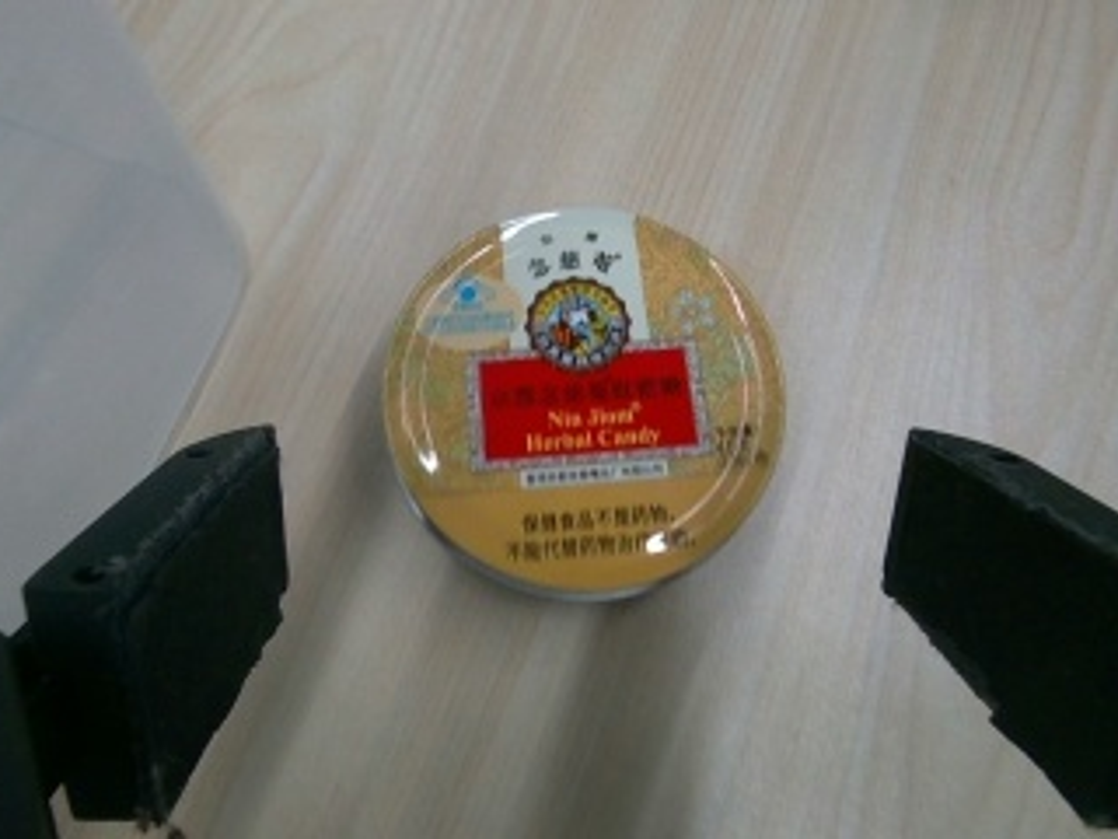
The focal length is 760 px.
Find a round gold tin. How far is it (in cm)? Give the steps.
Location: (585, 393)
Edges: (386, 403), (780, 403)
Apparent size = 780 − 386 = 394 px
Real size ≈ 6.8 cm
Depth = focal length × real size ÷ apparent size = 760 × 6.8 ÷ 394 = 13.1 cm
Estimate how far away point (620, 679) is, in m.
0.14
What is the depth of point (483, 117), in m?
0.17
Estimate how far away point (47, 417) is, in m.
0.15
